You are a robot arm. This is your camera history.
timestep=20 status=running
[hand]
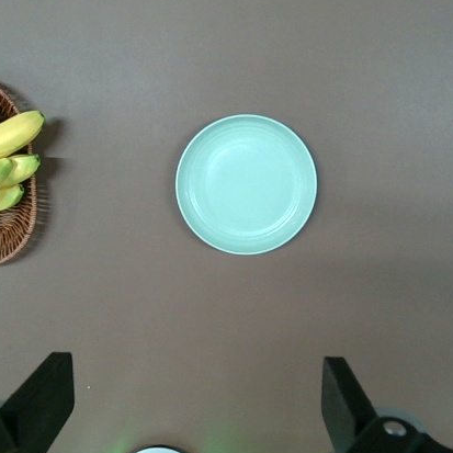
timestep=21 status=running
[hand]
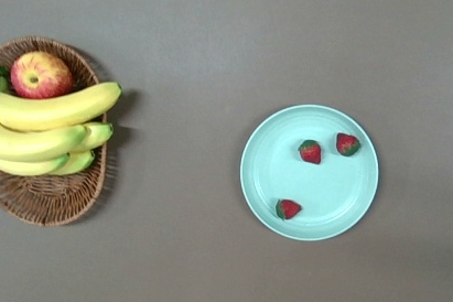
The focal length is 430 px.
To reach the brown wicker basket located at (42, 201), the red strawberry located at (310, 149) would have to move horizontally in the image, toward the left.
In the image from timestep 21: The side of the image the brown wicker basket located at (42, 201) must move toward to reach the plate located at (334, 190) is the right.
